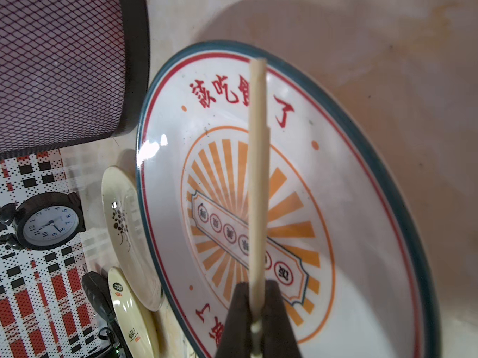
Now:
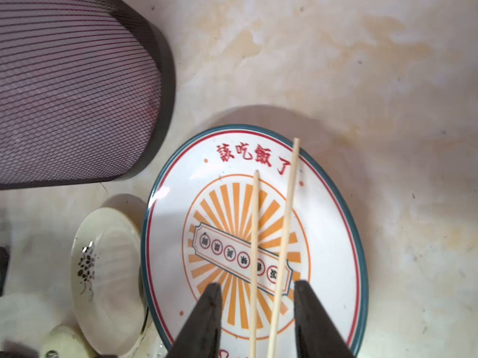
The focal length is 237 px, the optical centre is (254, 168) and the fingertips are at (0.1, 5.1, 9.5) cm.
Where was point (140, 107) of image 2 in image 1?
[103, 40]
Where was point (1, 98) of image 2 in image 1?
out of view
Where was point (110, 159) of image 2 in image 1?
[86, 115]
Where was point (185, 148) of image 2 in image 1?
[152, 93]
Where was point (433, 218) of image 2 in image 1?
out of view
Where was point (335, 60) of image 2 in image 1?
out of view
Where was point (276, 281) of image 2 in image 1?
[287, 281]
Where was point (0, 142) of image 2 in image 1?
out of view
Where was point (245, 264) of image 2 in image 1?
[247, 251]
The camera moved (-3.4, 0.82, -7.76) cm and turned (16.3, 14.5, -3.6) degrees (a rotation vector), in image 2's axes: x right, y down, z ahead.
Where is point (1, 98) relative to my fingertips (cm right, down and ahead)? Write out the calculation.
Same point in image 1: out of view, so can't triangulate
Estimated depth ≈ 14.4 cm
Right of the camera ≈ -15.5 cm
Down from the camera ≈ -4.0 cm
From the fingertips = (right, down, depth) - fingertips = (-15.5, -4.0, 14.4) - (0.1, 5.1, 9.5) = (-15.6, -9.1, 4.9) cm
Would the fingertips close on that exact spot? no
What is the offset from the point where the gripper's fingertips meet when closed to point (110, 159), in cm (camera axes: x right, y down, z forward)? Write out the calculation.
Same point in image 1: (86, 115)
Lens distortion: small
Corrected for the turn = (86, 115) rotated by (-16.3, -14.5, 3.6) degrees = (-15, 164)
Parallax in x = -15 - 110 = -125 px
Pixels from centre = -15 - 254 = -269 px
Depth = (focal length × move right - pixels from centre × move ahead) / parallax = (237 × (-3.4) - (-269) × (-7.76)) / (-125) = (-805.8 - 2087.44) / (-125) = -2893.24 / (-125) = 23.1 cm
Right of the camera = (x - centre x) × depth / focal length = (110 - 254) × 23.1 / 237 = -14.0 cm
Down from the camera = (y - centre y) × depth / focal length = (159 - 168) × 23.1 / 237 = -0.9 cm
From the fingertips = (right, down, depth) - fingertips = (-14.0, -0.9, 23.1) - (0.1, 5.1, 9.5) = (-14.1, -6.0, 13.6) cm
Would the fingertips close on that exact spot? no
